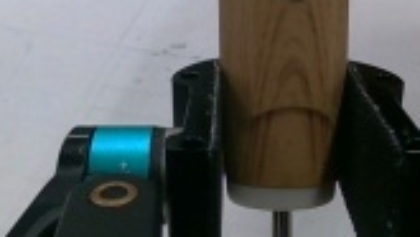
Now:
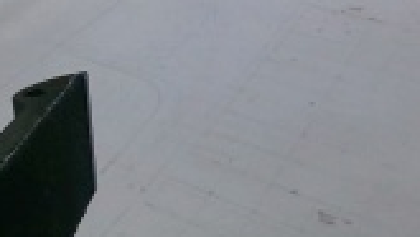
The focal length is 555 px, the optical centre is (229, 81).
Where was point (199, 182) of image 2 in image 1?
out of view
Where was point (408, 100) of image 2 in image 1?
hidden
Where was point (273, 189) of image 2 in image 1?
out of view
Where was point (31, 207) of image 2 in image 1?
on the gripper
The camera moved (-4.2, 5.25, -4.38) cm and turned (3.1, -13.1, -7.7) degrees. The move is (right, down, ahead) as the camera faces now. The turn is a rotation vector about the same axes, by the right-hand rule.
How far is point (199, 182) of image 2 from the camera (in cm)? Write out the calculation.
In image 1: out of view, so can't triangulate
Estimated depth ≈ 27.5 cm
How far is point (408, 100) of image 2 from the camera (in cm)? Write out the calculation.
In image 1: hidden, so can't triangulate
Estimated depth ≈ 32.7 cm
